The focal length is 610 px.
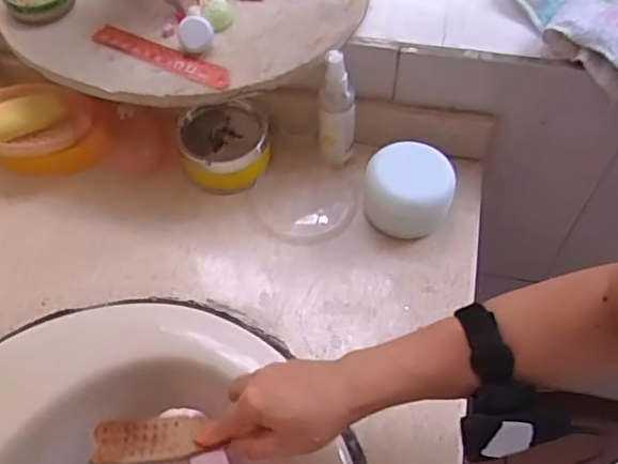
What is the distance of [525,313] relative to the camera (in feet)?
1.365

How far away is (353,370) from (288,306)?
0.564 ft

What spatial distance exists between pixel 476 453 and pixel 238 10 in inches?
18.78

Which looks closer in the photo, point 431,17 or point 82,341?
point 82,341

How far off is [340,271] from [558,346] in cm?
25.9

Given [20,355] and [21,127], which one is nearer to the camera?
[20,355]

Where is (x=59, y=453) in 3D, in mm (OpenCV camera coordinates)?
(-233, 207, 574)

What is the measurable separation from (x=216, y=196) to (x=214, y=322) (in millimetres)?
151

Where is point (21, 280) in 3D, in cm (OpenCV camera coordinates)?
(-29.3, 5.0, 62.9)

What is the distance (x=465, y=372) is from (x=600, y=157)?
39.6cm

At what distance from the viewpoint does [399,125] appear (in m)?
0.688

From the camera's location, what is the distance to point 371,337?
1.926 ft

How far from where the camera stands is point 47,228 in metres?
0.662

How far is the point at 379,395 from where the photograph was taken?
43.2 centimetres

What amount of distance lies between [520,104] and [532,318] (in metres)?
0.317

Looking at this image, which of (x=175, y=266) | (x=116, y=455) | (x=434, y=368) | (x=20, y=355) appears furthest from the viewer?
(x=175, y=266)

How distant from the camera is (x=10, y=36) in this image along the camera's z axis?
621mm

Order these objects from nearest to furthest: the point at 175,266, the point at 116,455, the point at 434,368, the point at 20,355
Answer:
the point at 434,368 < the point at 116,455 < the point at 20,355 < the point at 175,266

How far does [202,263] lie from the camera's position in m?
0.633

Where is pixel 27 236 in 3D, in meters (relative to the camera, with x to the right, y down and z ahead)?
(-0.301, 0.005, 0.657)

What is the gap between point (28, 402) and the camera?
548 mm

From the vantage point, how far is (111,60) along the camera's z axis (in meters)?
0.603

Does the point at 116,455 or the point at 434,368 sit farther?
the point at 116,455
